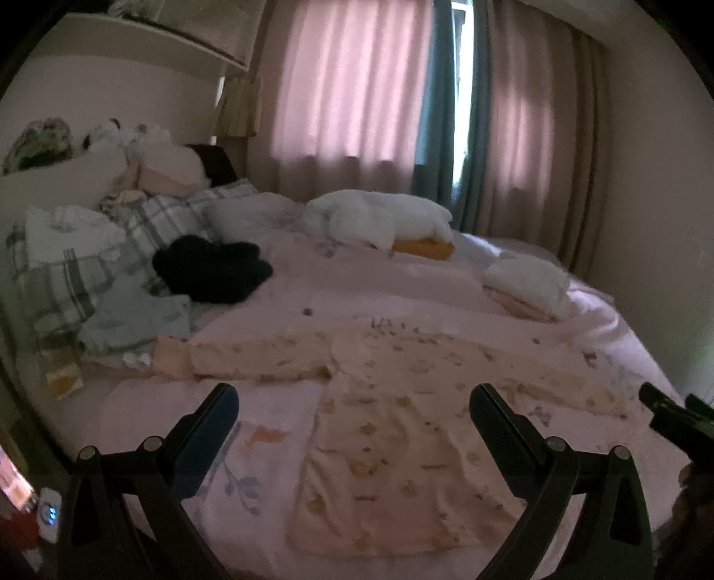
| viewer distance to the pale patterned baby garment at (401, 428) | 13.8 inches |
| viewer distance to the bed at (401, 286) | 29.0 inches |
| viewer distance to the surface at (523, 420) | 2.8 inches |
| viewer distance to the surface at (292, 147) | 53.1 inches |
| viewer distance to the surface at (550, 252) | 51.0 inches |
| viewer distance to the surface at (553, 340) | 21.6 inches |
